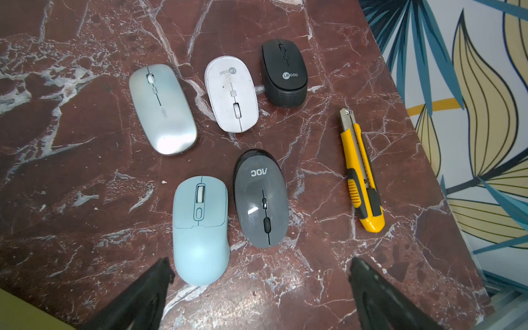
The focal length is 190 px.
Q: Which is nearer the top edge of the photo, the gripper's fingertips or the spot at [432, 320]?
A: the gripper's fingertips
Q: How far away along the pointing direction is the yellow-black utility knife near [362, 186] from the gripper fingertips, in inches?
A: 5.6 in
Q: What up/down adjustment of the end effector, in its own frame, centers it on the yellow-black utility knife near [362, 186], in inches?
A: down by 1.8 in
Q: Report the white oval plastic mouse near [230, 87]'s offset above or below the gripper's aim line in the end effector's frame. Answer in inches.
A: up by 2.5 in
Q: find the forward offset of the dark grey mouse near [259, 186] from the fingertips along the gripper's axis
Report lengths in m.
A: 0.111 m
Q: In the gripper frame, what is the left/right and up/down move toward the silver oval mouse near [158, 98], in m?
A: left by 0.119 m / up by 0.054 m
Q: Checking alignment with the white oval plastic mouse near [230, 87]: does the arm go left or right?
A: left
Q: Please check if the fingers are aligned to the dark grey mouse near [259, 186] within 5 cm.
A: yes
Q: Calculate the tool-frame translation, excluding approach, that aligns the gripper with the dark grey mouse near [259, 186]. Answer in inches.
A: left by 0.1 in / down by 1.0 in
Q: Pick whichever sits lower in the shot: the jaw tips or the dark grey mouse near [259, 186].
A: the jaw tips
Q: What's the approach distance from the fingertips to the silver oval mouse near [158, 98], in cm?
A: 16.1 cm
